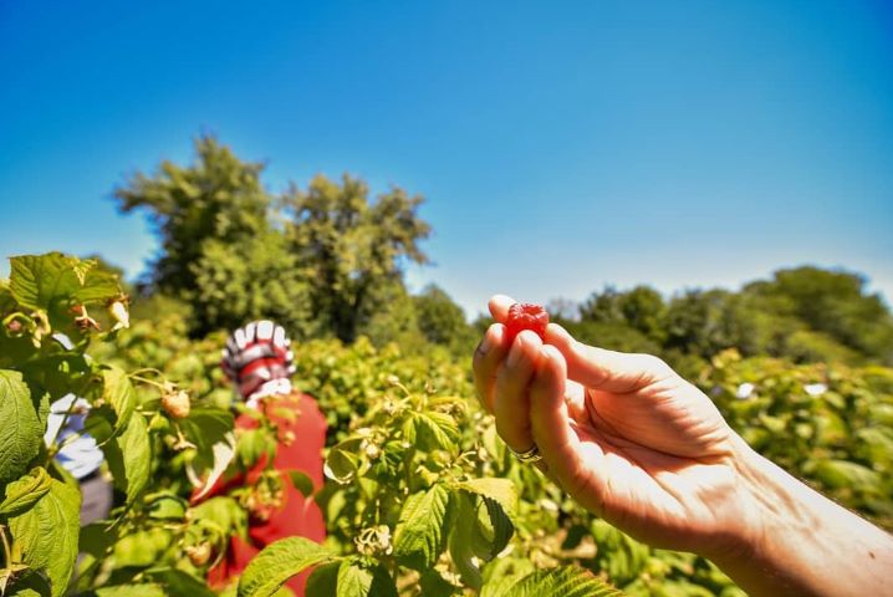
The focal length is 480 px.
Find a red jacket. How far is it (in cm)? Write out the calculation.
Pixel: (295, 504)
Opposite edges: (223, 586), (305, 394)
Size in the image = √((305 - 223)² + (586 - 394)²) = 209 px
Real size ≈ 61.4 cm
Distance from the camera = focal length · real size / size in the image = 480 · 61.4 / 209 = 141.0 cm
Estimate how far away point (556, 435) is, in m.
0.789
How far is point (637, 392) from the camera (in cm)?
90.5
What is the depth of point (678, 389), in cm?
90.7
